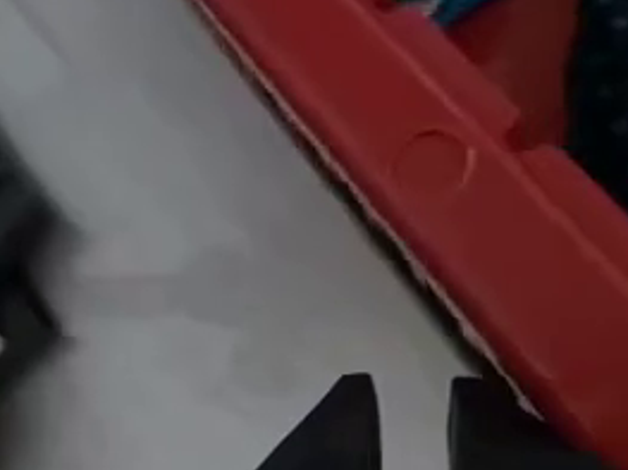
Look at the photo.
**Question:** Has the surface at x=297, y=170 got more than 27 inches of space between it and the camera? True or false?
**Answer:** false

**Question:** What distance separates the surface at x=51, y=261 from the surface at x=161, y=435?
**Answer:** 4.6 inches

**Question:** how far is it the surface at x=345, y=421 to the surface at x=297, y=201
**Answer:** 11.6 inches

**Question:** Please tell me the depth of the surface at x=51, y=261 as seen from the camera.
**Answer:** 16.0 inches

**Question:** Taking the surface at x=345, y=421 as the reference, how far behind it is the surface at x=132, y=149 in depth?
**Answer:** 13.2 inches

